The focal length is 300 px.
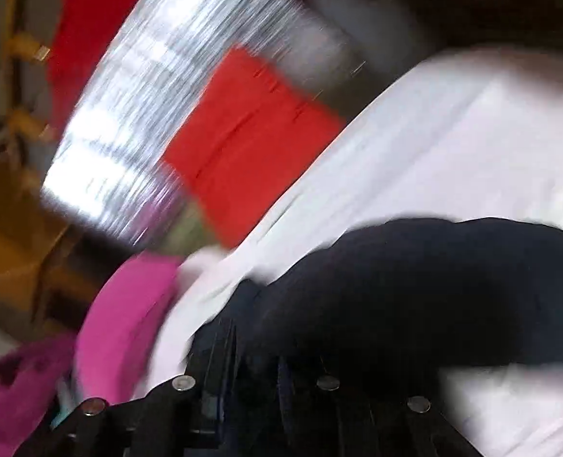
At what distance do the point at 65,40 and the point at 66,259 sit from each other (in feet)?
2.445

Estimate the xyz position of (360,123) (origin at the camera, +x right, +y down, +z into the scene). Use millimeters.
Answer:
(135, -177, 469)

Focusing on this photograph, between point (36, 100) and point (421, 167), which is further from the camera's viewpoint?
point (36, 100)

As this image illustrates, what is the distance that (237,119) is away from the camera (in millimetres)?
670

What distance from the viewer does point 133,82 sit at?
2.227 feet

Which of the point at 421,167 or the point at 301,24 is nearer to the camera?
the point at 421,167

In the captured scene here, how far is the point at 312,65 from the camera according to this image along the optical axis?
727mm

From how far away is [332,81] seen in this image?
0.759 metres

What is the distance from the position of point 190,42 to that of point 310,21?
32.2 centimetres

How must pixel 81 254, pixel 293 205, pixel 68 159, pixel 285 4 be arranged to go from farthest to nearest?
pixel 81 254 → pixel 68 159 → pixel 285 4 → pixel 293 205

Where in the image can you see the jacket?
[439,294]

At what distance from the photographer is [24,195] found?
2.847 feet

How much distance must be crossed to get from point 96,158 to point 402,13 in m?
1.027

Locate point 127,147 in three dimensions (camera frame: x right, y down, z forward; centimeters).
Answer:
(-45.4, -25.0, 78.5)

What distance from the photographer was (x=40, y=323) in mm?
844

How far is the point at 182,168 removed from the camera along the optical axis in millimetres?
772

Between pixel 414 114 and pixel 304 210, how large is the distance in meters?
0.225

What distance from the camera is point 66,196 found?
814 mm

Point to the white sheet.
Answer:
(512, 159)
